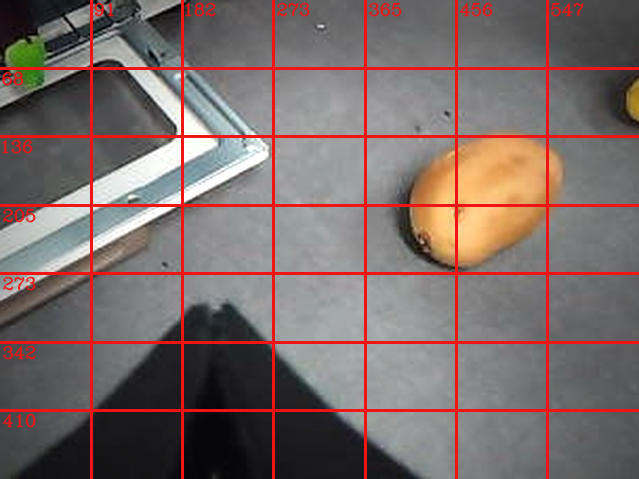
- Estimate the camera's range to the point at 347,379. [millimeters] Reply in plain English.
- I'd say 524 mm.
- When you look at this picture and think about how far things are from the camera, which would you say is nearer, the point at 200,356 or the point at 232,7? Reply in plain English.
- Pretty sure it's the point at 200,356.
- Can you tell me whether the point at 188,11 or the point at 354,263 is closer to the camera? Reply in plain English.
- The point at 354,263 is the nearer one.
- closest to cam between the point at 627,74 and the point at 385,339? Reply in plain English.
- The point at 385,339 is closer to the camera.
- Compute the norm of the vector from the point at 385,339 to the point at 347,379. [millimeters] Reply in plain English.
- Roughly 33 mm in a straight line.
